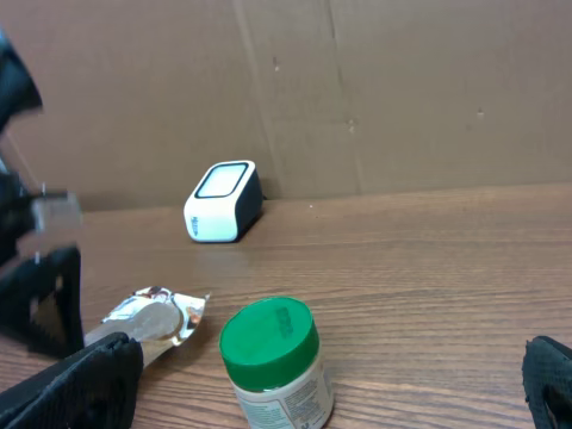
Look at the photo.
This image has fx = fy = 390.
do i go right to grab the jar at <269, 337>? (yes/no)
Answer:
no
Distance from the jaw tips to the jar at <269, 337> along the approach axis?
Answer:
about 12.7 cm
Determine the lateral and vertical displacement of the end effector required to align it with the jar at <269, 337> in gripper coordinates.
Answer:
4.7 cm to the left, 11.1 cm down
